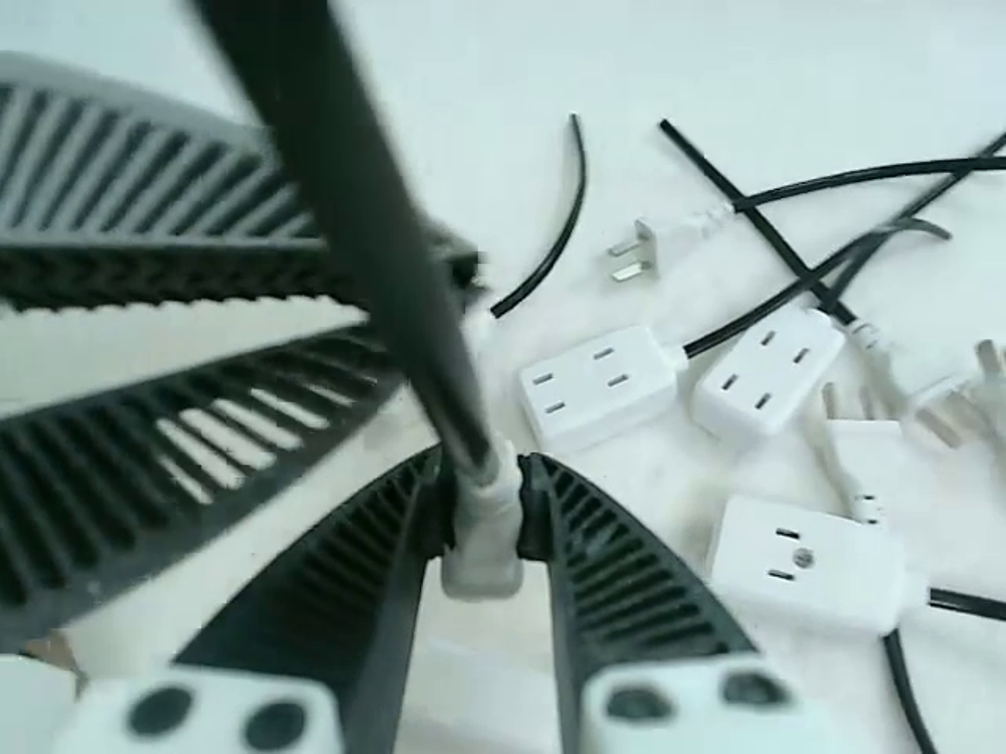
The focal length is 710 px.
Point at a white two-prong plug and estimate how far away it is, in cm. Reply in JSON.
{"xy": [480, 544], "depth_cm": 12.3}
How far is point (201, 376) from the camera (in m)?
0.09
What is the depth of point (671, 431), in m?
0.24
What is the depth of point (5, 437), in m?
0.07
